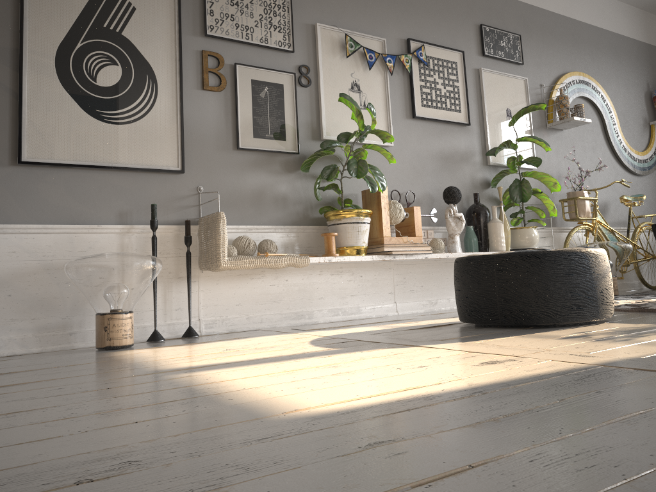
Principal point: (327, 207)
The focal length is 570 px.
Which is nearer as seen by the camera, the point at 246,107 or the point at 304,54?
the point at 246,107

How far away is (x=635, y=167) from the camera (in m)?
5.65

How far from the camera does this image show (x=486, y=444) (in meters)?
0.86

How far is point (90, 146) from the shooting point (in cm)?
288

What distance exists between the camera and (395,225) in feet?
12.6

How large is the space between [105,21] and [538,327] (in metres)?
2.65

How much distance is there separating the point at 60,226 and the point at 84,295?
0.42m

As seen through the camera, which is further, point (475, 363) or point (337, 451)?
point (475, 363)

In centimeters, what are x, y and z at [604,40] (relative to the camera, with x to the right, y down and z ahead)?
(279, -169, 572)

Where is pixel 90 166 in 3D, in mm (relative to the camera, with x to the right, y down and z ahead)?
(-1198, -207, 2861)

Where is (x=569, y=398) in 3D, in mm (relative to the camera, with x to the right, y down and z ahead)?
(485, 384, 1136)

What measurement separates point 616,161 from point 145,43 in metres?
4.55

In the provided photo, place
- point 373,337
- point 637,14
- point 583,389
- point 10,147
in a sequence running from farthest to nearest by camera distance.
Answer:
point 637,14 > point 10,147 > point 373,337 > point 583,389

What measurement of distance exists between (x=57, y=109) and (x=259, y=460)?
2.49 m

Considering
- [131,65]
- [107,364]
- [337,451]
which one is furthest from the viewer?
[131,65]

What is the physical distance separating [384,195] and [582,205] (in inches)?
83.1

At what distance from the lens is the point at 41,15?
2843mm

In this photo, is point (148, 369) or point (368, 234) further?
point (368, 234)

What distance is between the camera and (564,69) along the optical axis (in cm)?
528

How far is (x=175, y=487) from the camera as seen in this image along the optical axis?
29.8 inches

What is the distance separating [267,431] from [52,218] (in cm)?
217

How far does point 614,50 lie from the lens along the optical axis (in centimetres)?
580

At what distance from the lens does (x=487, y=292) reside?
101 inches
